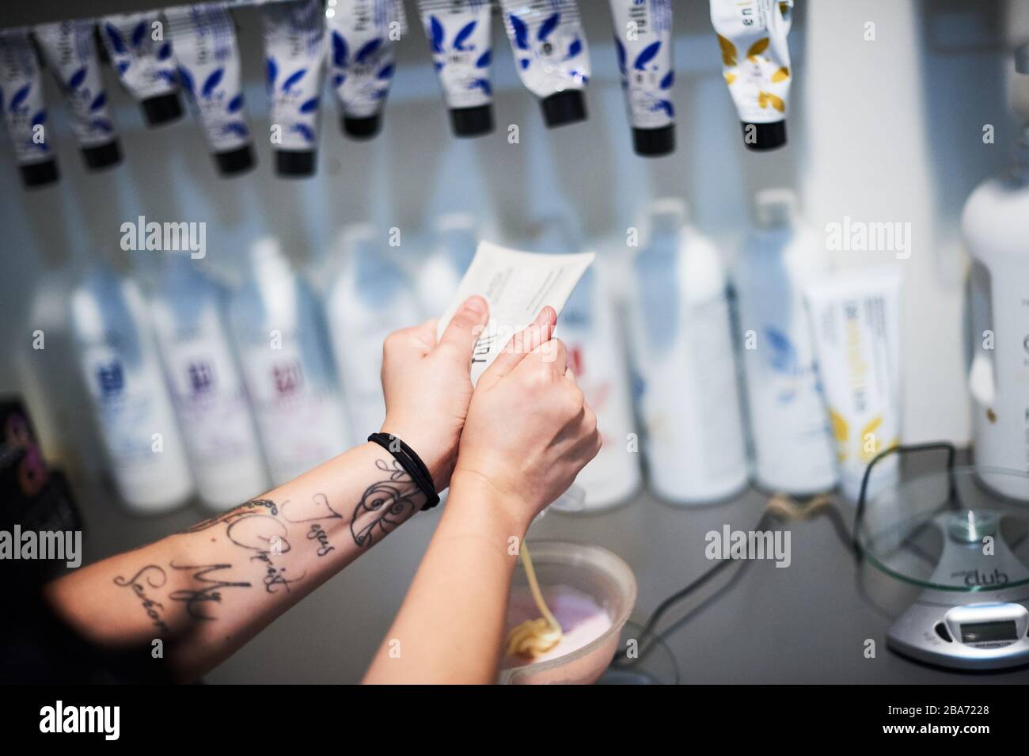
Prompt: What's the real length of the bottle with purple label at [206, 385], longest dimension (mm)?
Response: Roughly 220mm.

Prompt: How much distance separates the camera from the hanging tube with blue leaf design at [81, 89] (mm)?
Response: That's 1090mm.

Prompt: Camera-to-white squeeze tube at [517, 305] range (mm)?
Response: The white squeeze tube at [517, 305] sits about 1011mm away.

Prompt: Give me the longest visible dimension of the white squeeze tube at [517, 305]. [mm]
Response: It measures roughly 191mm.

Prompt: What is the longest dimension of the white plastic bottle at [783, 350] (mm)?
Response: Estimated 248mm.

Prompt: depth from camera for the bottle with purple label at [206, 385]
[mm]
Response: It's roughly 1209mm from the lens.

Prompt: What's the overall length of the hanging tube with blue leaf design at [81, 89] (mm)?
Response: 118mm.

